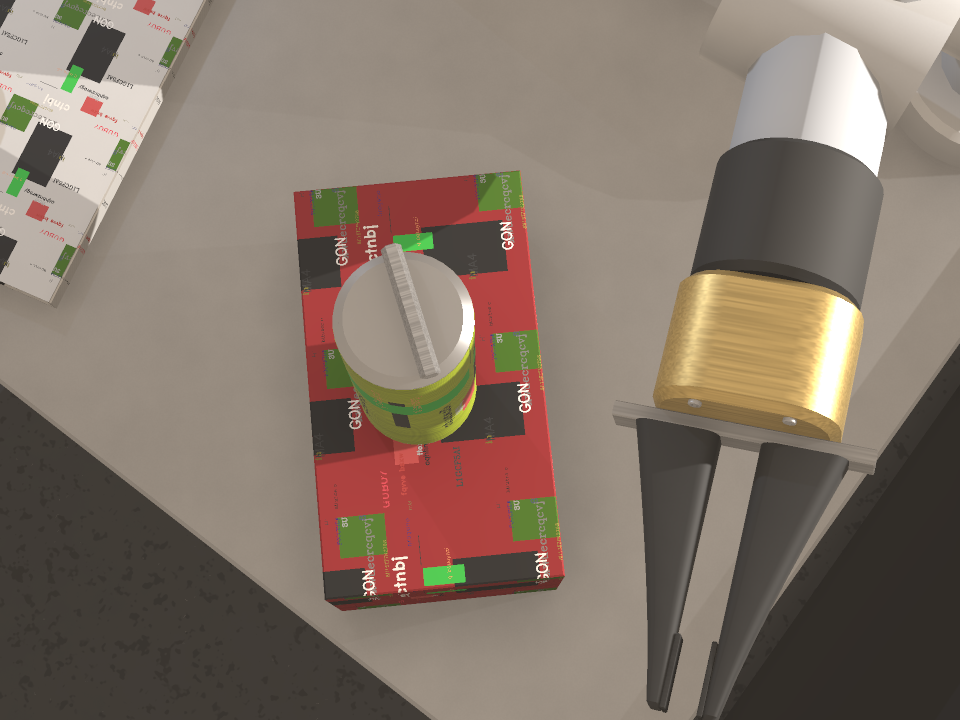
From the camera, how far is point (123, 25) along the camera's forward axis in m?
0.83

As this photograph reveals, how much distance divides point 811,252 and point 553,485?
0.615ft

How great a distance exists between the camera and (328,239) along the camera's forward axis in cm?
72.4

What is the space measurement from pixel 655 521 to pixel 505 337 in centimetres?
17.5

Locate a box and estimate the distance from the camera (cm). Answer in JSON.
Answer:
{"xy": [463, 481], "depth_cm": 70.0}

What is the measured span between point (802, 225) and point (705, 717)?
0.18m

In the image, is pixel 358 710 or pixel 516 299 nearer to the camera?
pixel 516 299

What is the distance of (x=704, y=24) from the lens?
841 millimetres

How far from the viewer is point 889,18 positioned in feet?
1.93

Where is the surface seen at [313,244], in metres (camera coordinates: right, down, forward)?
(-0.077, -0.054, 0.724)

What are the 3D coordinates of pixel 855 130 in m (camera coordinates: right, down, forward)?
(0.141, -0.086, 0.585)

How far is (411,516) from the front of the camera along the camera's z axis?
69.7cm

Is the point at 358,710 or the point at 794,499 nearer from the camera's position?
the point at 794,499

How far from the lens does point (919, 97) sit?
795mm

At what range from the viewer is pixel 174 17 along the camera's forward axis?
0.83 metres

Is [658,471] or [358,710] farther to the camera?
[358,710]

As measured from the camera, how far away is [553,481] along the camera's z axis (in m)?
0.70

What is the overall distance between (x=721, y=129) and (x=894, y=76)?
0.785 feet
